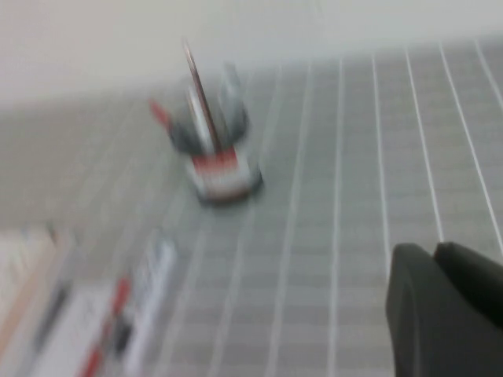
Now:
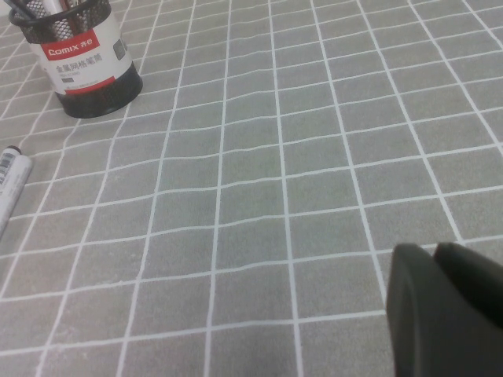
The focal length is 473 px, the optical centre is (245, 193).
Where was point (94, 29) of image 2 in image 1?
[234, 145]
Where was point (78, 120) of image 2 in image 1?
[211, 210]
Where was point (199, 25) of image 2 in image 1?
[309, 118]
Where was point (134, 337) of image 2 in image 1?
out of view
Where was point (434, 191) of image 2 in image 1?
out of view
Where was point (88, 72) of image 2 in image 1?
[225, 179]
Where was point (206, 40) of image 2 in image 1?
[317, 136]
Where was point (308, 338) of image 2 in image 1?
out of view
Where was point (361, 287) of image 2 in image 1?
out of view
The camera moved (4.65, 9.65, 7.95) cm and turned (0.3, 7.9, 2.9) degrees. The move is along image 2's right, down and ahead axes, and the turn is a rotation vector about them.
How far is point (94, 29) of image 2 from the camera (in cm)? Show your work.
Match in image 1: (234, 145)
Lens distortion: small
Corrected for the turn = (234, 145) rotated by (-0.3, -7.9, -2.9) degrees = (166, 149)
Parallax in y = 149 − 29 = 120 px
Pixels from centre = 149 − 193 = -44 px
Depth = (focal length × move down − pixels from centre × move ahead) ÷ parallax = (473 × 9.65 − (-44) × 7.95) ÷ 120 = (4564.45 − (-349.8)) ÷ 120 = 4914.25 ÷ 120 = 41.0 cm
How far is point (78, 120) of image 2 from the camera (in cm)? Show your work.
Match in image 1: (211, 210)
Lens distortion: small
Corrected for the turn = (211, 210) rotated by (-0.3, -7.9, -2.9) degrees = (145, 216)
Parallax in y = 216 − 120 = 96 px
Pixels from centre = 216 − 193 = 23 px
Depth = (focal length × move down − pixels from centre × move ahead) ÷ parallax = (473 × 9.65 − 23 × 7.95) ÷ 96 = (4564.45 − 182.85) ÷ 96 = 4381.6 ÷ 96 = 45.6 cm
